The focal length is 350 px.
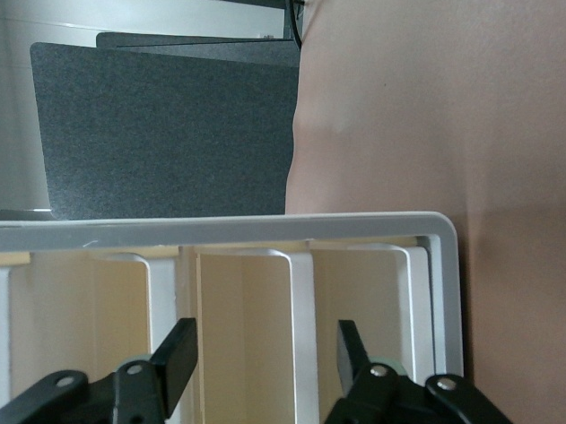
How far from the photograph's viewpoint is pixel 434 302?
0.616 ft

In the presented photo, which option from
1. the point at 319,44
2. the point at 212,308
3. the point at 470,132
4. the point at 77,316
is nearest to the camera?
the point at 470,132

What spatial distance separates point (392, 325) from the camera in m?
0.233

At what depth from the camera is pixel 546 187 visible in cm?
14.2

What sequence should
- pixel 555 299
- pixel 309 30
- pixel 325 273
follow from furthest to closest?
pixel 309 30
pixel 325 273
pixel 555 299

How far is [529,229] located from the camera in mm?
150

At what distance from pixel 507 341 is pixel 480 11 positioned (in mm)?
167

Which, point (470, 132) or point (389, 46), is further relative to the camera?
point (389, 46)

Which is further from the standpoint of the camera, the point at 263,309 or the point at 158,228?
the point at 263,309

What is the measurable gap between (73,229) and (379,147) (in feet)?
0.750

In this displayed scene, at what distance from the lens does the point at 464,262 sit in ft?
0.623

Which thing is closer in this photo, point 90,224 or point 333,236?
point 90,224

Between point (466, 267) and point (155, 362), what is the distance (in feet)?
0.530

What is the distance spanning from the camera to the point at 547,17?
5.65 inches

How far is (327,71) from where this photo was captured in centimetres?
41.4

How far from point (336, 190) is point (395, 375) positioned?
0.285m

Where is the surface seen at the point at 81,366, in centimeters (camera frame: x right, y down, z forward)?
(-13.3, 10.1, 22.7)

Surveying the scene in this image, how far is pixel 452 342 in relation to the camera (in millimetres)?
184

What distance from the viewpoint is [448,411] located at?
0.092 meters

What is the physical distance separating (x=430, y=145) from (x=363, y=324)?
0.449 feet

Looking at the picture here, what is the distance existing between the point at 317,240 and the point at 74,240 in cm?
10.9

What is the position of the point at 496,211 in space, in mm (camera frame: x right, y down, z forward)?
(105, 0, 168)

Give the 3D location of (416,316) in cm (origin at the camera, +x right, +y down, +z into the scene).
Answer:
(7.3, 5.7, 18.7)
